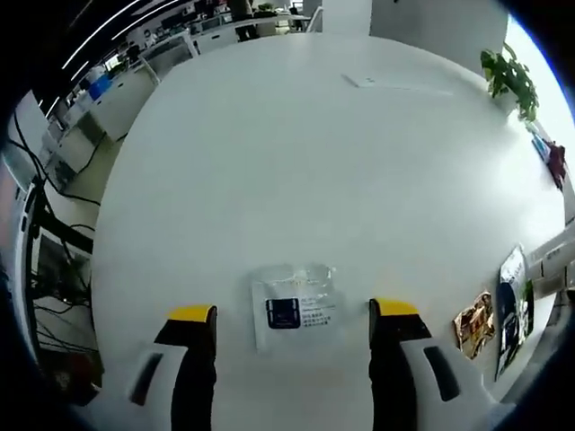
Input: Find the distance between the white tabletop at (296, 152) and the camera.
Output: The depth is 183 mm.
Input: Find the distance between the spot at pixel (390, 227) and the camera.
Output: The depth is 142 mm.
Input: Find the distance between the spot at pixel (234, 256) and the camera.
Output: The depth is 141 mm.
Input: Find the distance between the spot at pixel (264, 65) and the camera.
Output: The depth is 311 mm.
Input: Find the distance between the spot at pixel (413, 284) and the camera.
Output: The depth is 120 mm.
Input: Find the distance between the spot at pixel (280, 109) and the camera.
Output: The depth is 220 mm.
